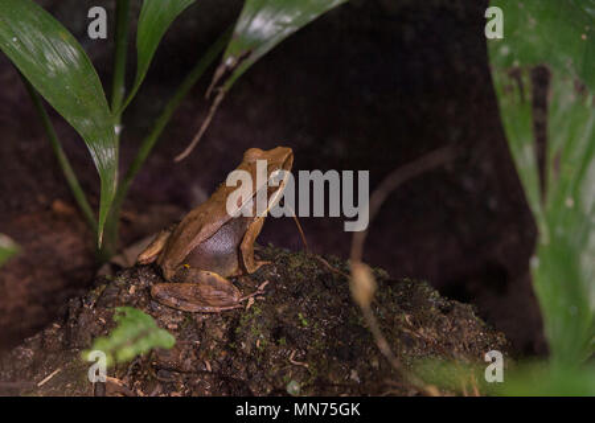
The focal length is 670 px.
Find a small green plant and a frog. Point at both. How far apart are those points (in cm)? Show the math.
Small green plant: at (131, 337), depth ≈ 18.8 cm
Frog: at (217, 241), depth ≈ 23.0 cm
Difference across the image ≈ 3.1 cm
Depth difference = 23.0 - 18.8 = 4.2 cm
Total distance = √(difference across the image² + depth difference²) = √(3.1² + 4.2²) = 5.2 cm
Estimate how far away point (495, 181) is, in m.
0.275
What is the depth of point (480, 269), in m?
0.270
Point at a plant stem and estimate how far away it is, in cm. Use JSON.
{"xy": [155, 136], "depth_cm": 24.8}
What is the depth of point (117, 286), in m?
0.226
